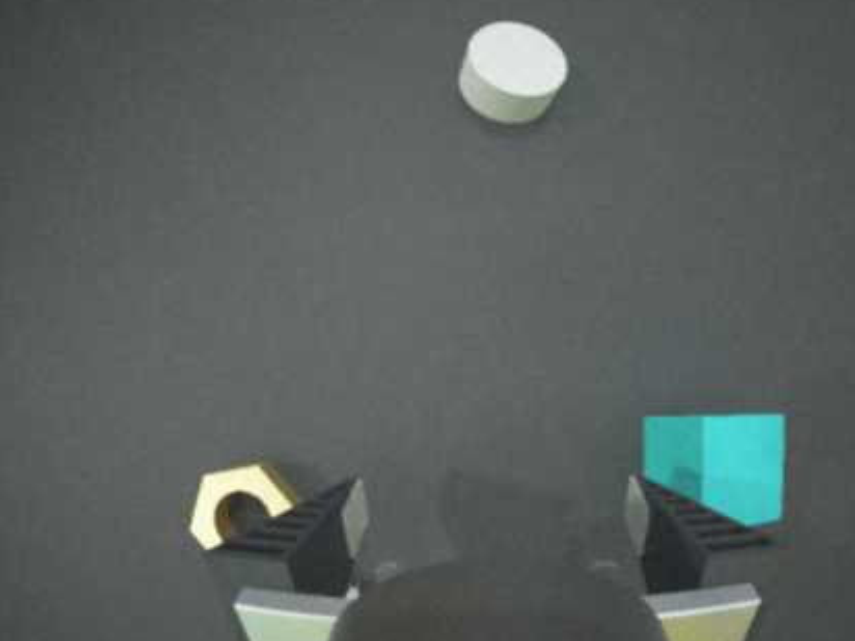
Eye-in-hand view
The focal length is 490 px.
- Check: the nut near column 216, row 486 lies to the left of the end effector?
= yes
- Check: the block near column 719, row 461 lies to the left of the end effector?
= no
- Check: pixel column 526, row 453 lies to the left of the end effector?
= no
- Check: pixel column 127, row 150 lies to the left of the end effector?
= yes
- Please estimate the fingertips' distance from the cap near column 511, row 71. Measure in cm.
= 15.5
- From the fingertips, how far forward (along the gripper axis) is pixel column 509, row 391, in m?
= 0.050
